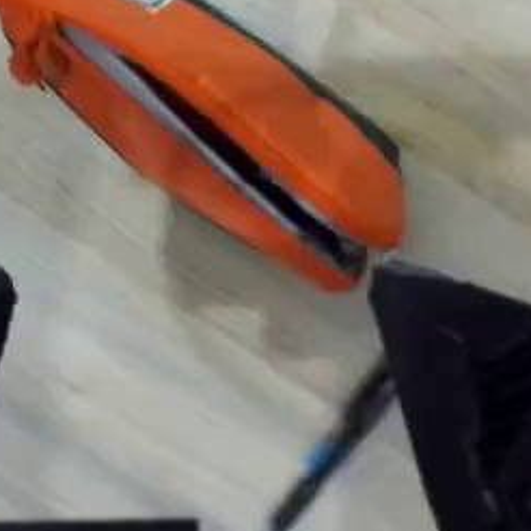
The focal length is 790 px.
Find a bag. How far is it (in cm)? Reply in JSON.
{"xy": [199, 104], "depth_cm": 32.1}
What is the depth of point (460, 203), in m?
0.408
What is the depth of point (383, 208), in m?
0.351
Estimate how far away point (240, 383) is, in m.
0.439
